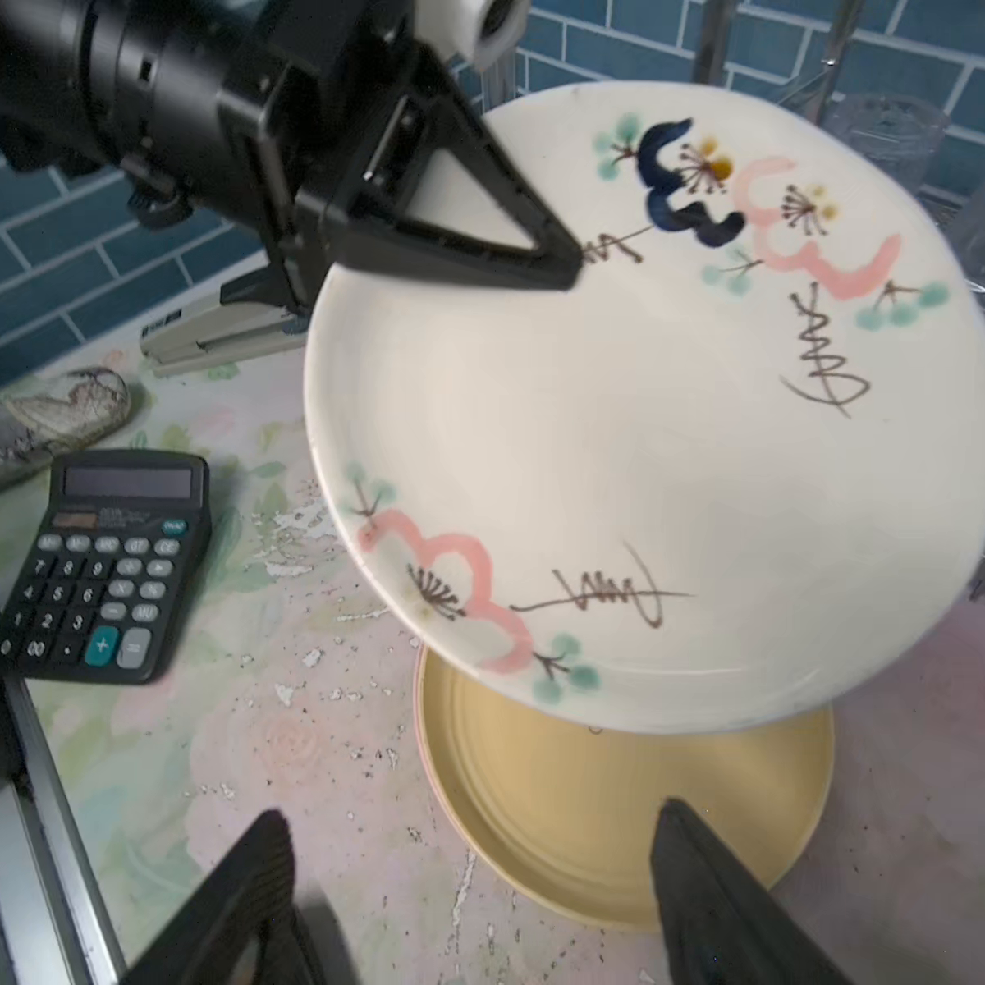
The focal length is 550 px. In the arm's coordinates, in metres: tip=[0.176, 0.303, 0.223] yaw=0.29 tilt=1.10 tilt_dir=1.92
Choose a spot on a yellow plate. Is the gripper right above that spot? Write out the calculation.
Yellow plate: pixel (553, 791)
Where the gripper would land: (509, 908)
Gap right in the picture ~ 0.026 m
Gap up in the picture ~ 0.048 m
Picture right, in the arm's axes = (cos(yaw), sin(yaw)) = (cos(0.29), sin(0.29)) = (0.958, 0.286)
Picture up, in the arm's axes = (-sin(yaw), cos(yaw)) = (-0.286, 0.958)
Move = gap right * picture right + gap up * picture up = 0.026 * (0.958, 0.286) + 0.048 * (-0.286, 0.958) = (0.011, 0.053) m
New position = tip + move = (0.176, 0.303) + (0.011, 0.053) = (0.187, 0.356) m
Length of the move = sqrt(0.011**2 + 0.053**2) = 0.054 m
Lined up (within 0.02 m)? 0.054 >= 0.02, so no
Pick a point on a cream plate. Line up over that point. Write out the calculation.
Cream plate: pixel (662, 480)
Where the gripper would land: (509, 908)
Gap right in the picture ~ 0.059 m
Gap up in the picture ~ 0.092 m
Picture right, in the arm's axes = (cos(yaw), sin(yaw)) = (cos(0.29), sin(0.29)) = (0.958, 0.286)
Picture up, in the arm's axes = (-sin(yaw), cos(yaw)) = (-0.286, 0.958)
Move = gap right * picture right + gap up * picture up = 0.059 * (0.958, 0.286) + 0.092 * (-0.286, 0.958) = (0.030, 0.105) m
New position = tip + move = (0.176, 0.303) + (0.030, 0.105) = (0.206, 0.408) m
Length of the move = sqrt(0.030**2 + 0.105**2) = 0.109 m
Lined up before the move (within 0.02 m)? 0.109 >= 0.02, so no
